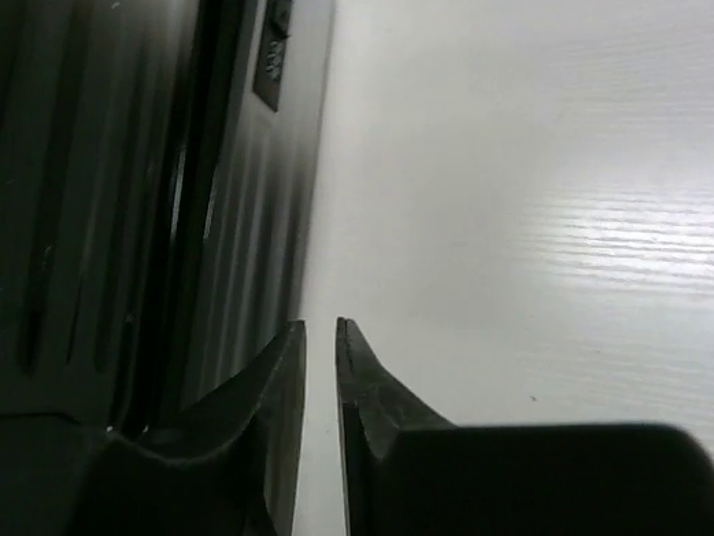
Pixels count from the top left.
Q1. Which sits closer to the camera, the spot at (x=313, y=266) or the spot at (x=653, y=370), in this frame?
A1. Should be the spot at (x=653, y=370).

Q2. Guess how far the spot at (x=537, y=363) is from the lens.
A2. Estimated at 28.0 cm.

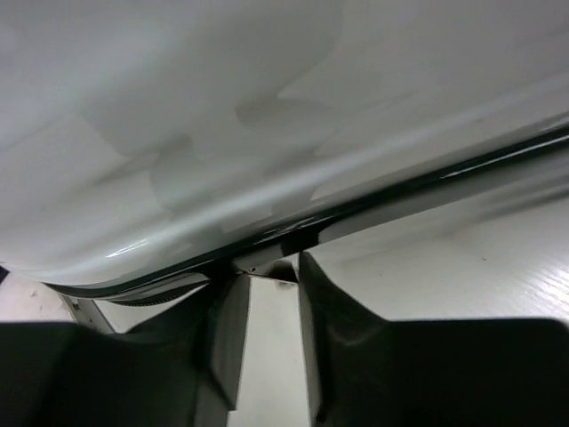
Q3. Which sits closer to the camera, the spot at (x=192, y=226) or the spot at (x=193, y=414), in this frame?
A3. Should be the spot at (x=193, y=414).

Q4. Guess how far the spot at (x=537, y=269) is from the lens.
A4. Estimated at 18.2 cm.

